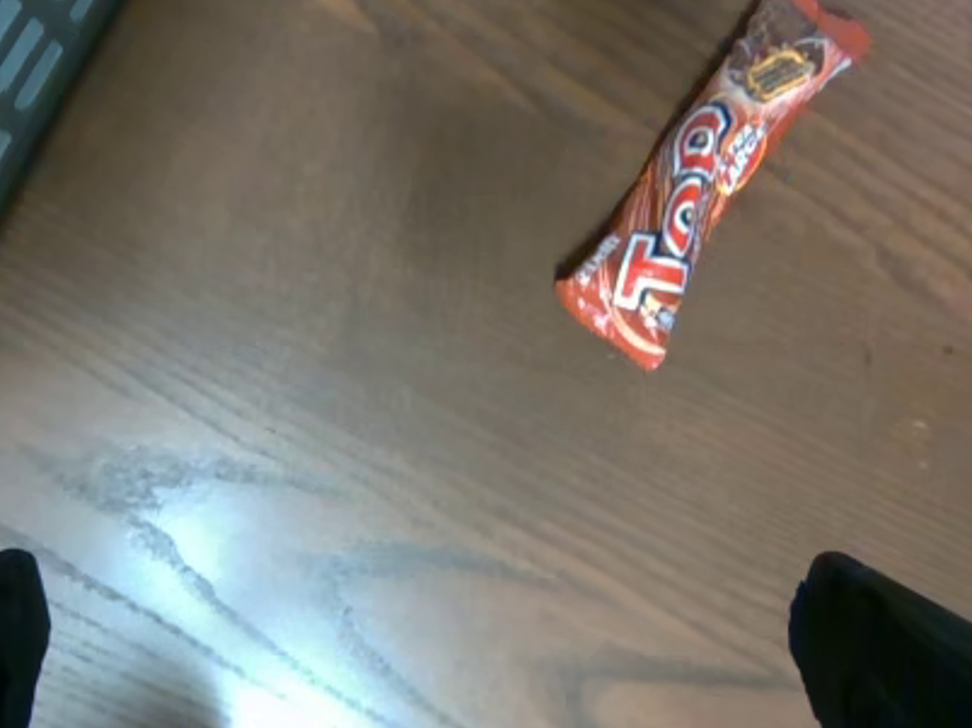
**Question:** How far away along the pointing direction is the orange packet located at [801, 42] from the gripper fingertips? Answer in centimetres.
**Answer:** 28.2 centimetres

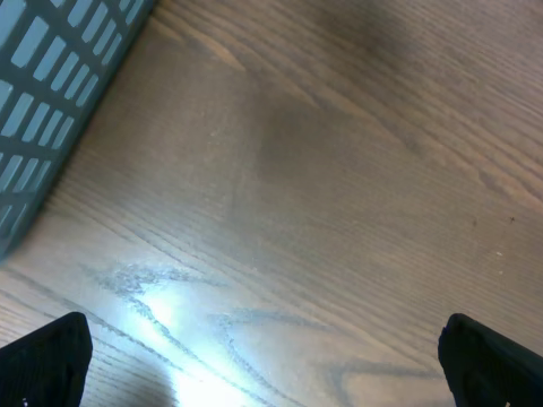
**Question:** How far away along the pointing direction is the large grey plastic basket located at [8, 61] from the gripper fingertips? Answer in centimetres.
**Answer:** 11.8 centimetres

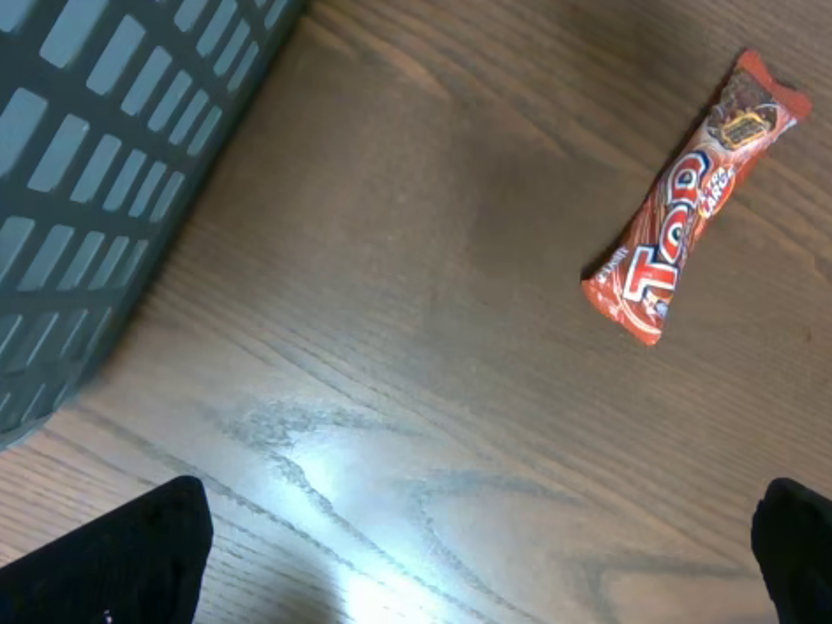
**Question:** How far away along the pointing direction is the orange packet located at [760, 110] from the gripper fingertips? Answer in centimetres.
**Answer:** 27.7 centimetres

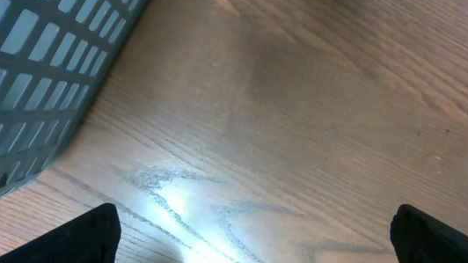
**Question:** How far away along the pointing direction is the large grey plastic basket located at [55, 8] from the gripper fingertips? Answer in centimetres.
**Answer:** 11.8 centimetres

